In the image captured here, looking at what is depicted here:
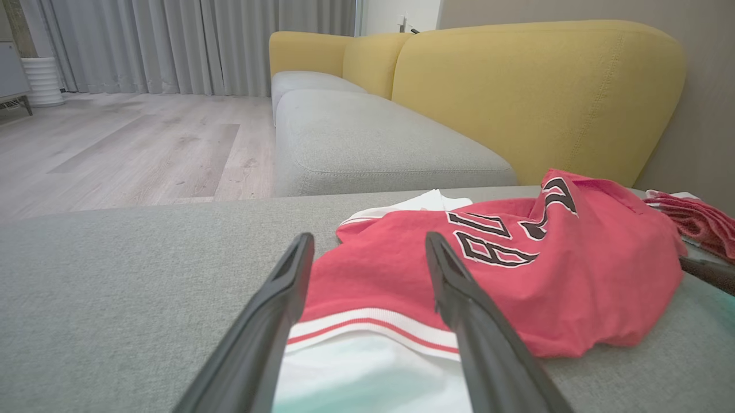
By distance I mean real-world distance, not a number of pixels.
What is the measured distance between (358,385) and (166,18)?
145.82 inches

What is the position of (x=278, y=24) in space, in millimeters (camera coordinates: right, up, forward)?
(-939, 2050, 2890)

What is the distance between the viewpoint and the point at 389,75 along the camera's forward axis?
5.008 feet

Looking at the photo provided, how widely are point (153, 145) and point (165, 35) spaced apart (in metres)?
1.97

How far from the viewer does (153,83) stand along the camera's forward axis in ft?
9.13

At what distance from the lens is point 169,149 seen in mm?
1480

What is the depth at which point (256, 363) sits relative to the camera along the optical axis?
0.202 feet

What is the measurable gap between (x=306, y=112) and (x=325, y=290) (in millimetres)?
831

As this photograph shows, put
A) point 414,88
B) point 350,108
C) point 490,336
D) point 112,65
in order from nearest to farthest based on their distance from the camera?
point 490,336 → point 350,108 → point 414,88 → point 112,65

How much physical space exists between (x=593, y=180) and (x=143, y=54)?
3.75 meters

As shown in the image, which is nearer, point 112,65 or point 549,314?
point 549,314

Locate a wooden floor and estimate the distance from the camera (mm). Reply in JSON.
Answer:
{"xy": [115, 148], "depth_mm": 1413}

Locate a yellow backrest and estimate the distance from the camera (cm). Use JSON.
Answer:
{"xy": [516, 97], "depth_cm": 74.6}

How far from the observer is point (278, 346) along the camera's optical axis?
0.235ft

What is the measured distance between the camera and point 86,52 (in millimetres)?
2475

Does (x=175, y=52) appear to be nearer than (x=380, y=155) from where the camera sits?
No

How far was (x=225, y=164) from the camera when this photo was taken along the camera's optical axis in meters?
1.36

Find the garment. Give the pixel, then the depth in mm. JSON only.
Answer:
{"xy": [575, 275], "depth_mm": 189}

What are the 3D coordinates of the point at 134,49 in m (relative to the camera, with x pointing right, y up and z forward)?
(-2.275, 1.663, 2.602)

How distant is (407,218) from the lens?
8.30 inches
